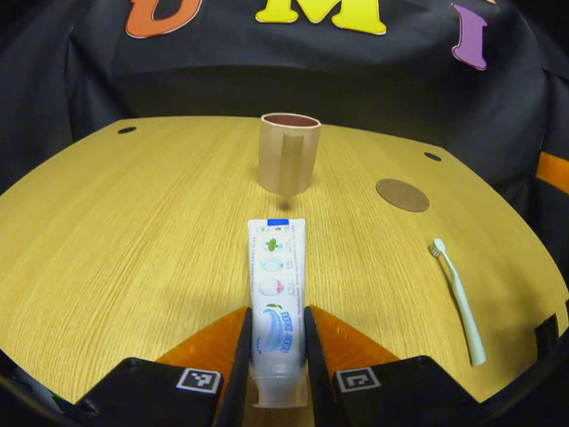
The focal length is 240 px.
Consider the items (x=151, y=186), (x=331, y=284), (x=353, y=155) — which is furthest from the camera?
(x=353, y=155)

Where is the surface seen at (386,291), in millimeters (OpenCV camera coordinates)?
(89, 76, 182)

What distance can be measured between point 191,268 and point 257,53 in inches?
22.01

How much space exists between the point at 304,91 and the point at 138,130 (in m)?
0.42

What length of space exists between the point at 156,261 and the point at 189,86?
55.0 centimetres

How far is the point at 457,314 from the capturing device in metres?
0.16

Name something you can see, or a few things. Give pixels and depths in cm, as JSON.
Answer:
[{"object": "cup", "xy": [288, 153], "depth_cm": 22.3}, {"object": "toothpaste", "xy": [275, 292], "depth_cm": 13.2}, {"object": "desk", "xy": [105, 240], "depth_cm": 19.0}]

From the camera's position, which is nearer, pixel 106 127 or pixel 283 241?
pixel 283 241

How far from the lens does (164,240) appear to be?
0.667 ft

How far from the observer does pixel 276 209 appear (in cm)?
26.1

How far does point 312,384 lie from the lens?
68 mm

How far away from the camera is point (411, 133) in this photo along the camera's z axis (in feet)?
1.89

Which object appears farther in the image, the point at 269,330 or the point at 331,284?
the point at 331,284

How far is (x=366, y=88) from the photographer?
0.50 m

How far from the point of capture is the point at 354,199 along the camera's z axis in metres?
0.29

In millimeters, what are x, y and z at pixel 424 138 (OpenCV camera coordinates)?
(415, -255, 581)

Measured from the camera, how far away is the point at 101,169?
0.996 ft

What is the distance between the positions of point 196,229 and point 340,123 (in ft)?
1.67
